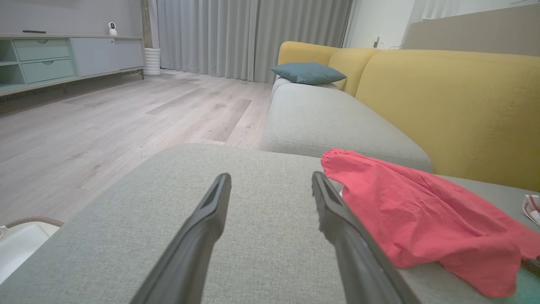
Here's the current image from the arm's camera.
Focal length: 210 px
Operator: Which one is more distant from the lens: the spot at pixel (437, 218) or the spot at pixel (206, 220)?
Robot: That's the spot at pixel (437, 218).
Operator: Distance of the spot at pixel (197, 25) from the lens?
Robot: Close to 3266 mm.
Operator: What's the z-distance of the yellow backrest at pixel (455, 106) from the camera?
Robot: I'd say 647 mm.
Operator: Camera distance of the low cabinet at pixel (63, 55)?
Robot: 1570 mm from the camera.
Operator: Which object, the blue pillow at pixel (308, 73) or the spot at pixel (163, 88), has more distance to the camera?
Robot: The spot at pixel (163, 88), it's more distant.
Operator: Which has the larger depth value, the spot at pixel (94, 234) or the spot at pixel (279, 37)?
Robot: The spot at pixel (279, 37) lies farther out.
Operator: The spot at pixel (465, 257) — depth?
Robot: The spot at pixel (465, 257) sits about 214 mm away.
